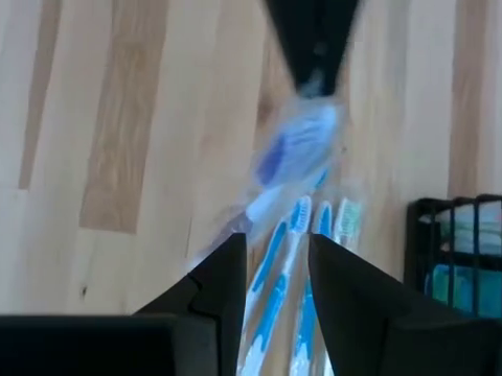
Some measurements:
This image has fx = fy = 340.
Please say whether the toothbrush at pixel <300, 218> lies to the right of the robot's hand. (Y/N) Y
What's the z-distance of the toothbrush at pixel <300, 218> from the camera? About 282 millimeters from the camera.
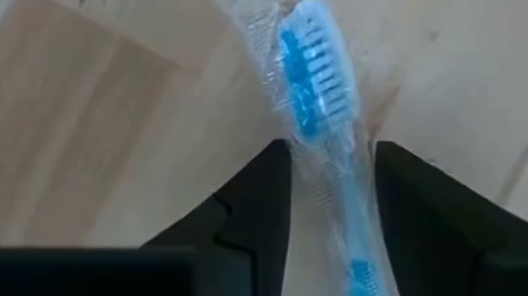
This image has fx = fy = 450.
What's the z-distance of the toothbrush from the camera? About 103 millimeters from the camera.
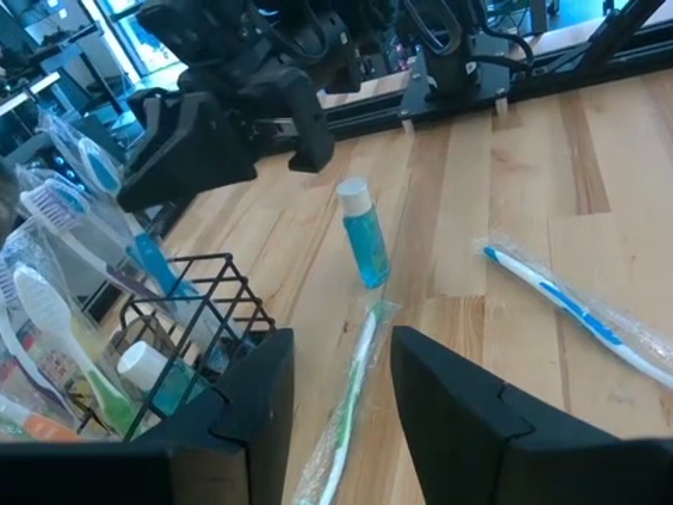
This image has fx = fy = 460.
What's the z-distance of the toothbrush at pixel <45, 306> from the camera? About 181 millimeters from the camera.
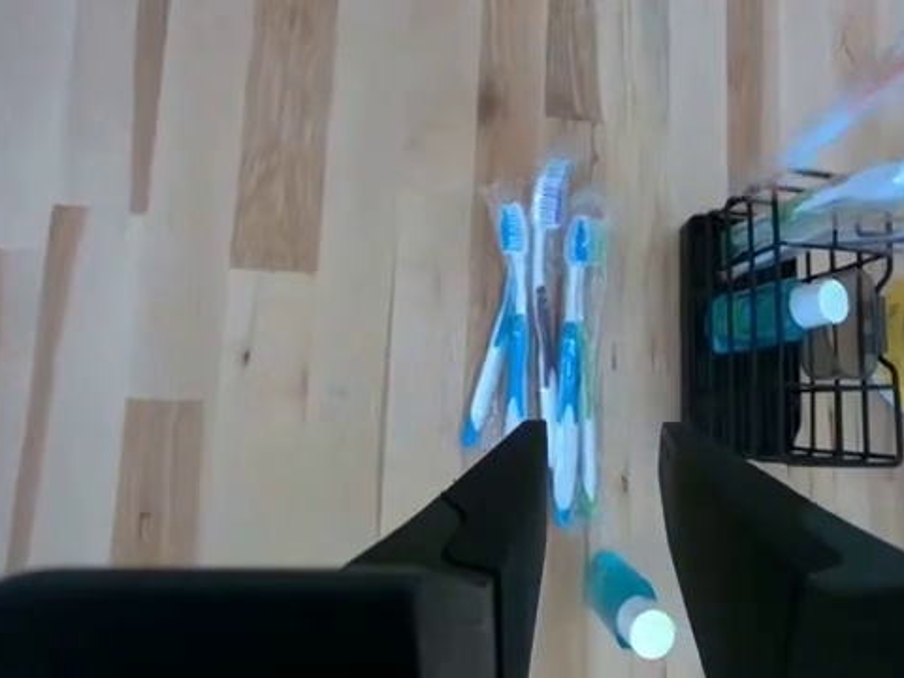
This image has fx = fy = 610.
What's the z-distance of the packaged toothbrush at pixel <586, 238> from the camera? About 360 millimeters from the camera.
